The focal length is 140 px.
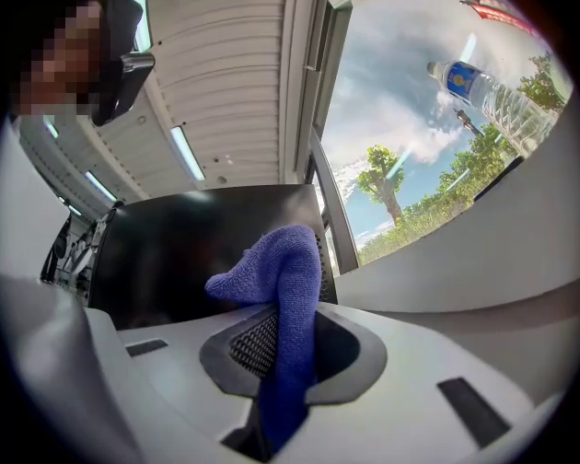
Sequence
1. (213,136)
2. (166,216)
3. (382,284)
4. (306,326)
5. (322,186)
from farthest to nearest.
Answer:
(213,136) > (322,186) > (382,284) > (166,216) > (306,326)

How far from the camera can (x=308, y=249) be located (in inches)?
3.46

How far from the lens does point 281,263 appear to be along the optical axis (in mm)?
88

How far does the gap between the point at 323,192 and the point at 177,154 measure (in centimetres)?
285.1

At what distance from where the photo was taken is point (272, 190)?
0.173 metres

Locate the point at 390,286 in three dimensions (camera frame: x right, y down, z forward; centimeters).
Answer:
(16.5, 9.0, 18.8)

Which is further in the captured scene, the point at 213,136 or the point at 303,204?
the point at 213,136

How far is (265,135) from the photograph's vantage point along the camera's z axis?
231.8 centimetres

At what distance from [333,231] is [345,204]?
29.1 cm

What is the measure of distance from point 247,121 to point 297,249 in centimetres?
283.5

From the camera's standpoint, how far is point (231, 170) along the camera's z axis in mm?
2942

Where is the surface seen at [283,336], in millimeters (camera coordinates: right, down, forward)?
(-5, 65, 75)

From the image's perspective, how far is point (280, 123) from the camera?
196.3 centimetres

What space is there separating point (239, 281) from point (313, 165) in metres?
1.974

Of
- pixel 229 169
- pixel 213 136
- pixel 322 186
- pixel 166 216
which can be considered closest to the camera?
pixel 166 216

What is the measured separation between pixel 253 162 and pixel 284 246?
3252 mm

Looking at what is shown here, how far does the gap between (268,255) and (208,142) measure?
10.417 feet

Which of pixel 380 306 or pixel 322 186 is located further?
pixel 322 186

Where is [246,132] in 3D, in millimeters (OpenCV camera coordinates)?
(-820, -1840, 2194)

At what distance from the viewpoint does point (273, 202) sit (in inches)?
6.50

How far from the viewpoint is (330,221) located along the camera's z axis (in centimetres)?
110.7

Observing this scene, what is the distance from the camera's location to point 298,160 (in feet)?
7.691

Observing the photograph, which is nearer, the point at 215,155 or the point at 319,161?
the point at 319,161
